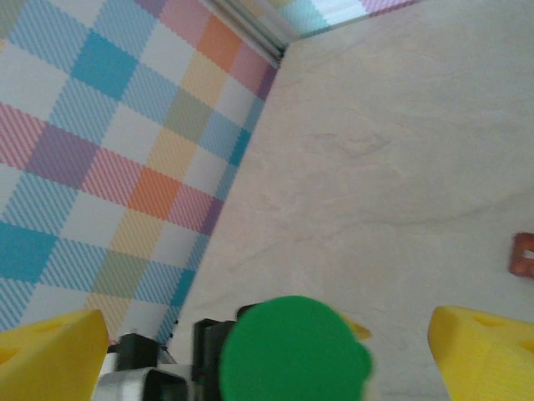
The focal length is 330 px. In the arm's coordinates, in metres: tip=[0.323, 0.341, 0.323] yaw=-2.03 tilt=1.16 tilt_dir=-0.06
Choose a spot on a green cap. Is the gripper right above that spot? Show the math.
Green cap: pixel (292, 350)
Spot straight below the gripper: (270, 325)
Error right in the image: about 0.003 m
Error up in the image: about -0.006 m
Image right, in the arm's axes = (cos(yaw), sin(yaw)) = (cos(-2.03), sin(-2.03)) = (-0.443, -0.896)
Image up, in the arm's axes = (-sin(yaw), cos(yaw)) = (0.896, -0.443)
Move = error right * image right + error up * image up = 0.003 * (-0.443, -0.896) + (-0.006) * (0.896, -0.443) = (-0.007, 0.000) m
New position = tip + move = (0.323, 0.341) + (-0.007, 0.000) = (0.316, 0.341) m
Distance to move = sqrt((-0.007)^2 + 0.000^2) = 0.007 m
Lined up (within 0.02 m)? 0.007 < 0.02, so yes
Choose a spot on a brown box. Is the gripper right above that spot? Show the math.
Brown box: pixel (521, 261)
Spot straight below the gripper: (270, 325)
Error right in the image: about 0.046 m
Error up in the image: about 0.086 m
Image right, in the arm's axes = (cos(yaw), sin(yaw)) = (cos(-2.03), sin(-2.03)) = (-0.443, -0.896)
Image up, in the arm's axes = (-sin(yaw), cos(yaw)) = (0.896, -0.443)
Move = error right * image right + error up * image up = 0.046 * (-0.443, -0.896) + 0.086 * (0.896, -0.443) = (0.057, -0.079) m
New position = tip + move = (0.323, 0.341) + (0.057, -0.079) = (0.380, 0.262) m
Distance to move = sqrt(0.057^2 + (-0.079)^2) = 0.097 m
Lined up (within 0.02 m)? 0.097 >= 0.02, so no
